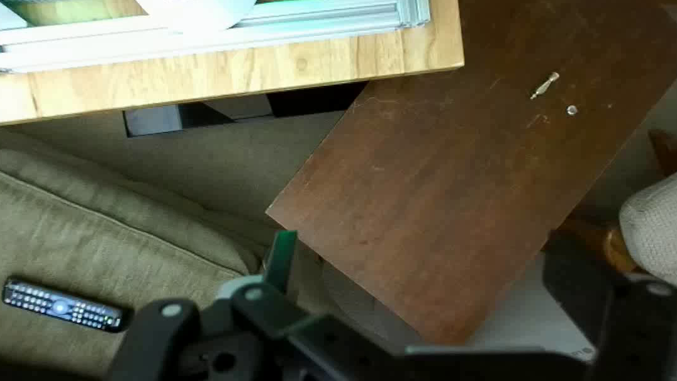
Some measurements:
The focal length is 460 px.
Relative to the camera, is point (x=489, y=126) nearer than point (x=116, y=144)? Write 1 for yes and 0 for no.
1
how far away is point (x=48, y=53) from the camera in this shot
Close to 0.488 meters.
I'd like to know the distance between point (x=270, y=21) and point (x=431, y=82).
My estimate is 0.285 meters.
Of point (x=512, y=239) and point (x=195, y=196), which has the smaller depth?
Point (x=512, y=239) is closest.
Does point (x=270, y=21) appear closer to the camera than point (x=431, y=82) in this picture? Write 1 for yes and 0 for no.
1
I'd like to know the distance between point (x=489, y=126) and point (x=195, y=196).
Roughly 0.818 meters.
how far apart point (x=116, y=144) and point (x=512, y=239)
It's about 0.992 meters.
